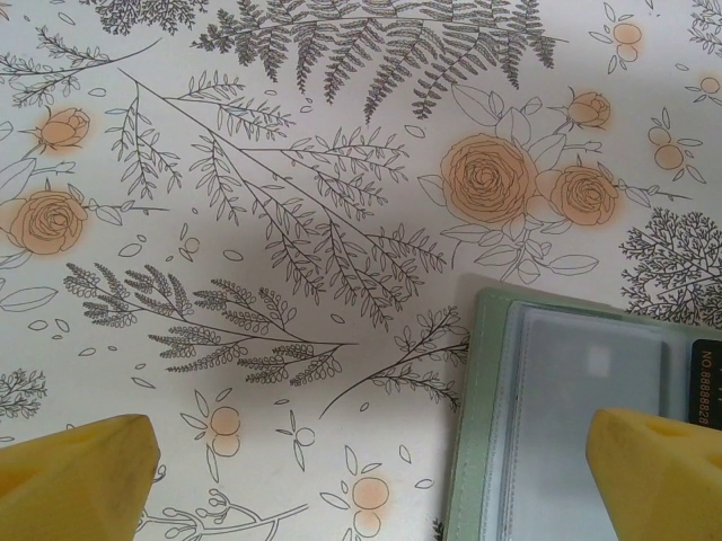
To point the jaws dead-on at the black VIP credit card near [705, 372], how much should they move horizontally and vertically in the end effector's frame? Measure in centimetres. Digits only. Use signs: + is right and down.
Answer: 11.6, 2.6
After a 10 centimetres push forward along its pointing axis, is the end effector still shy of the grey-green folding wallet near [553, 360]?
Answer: no
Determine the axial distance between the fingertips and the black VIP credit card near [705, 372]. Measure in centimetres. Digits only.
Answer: 5.2
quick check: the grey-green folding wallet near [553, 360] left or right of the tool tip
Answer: right
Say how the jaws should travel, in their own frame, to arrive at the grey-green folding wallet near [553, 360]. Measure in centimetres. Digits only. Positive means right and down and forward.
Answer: 7.0, 3.2, 6.6
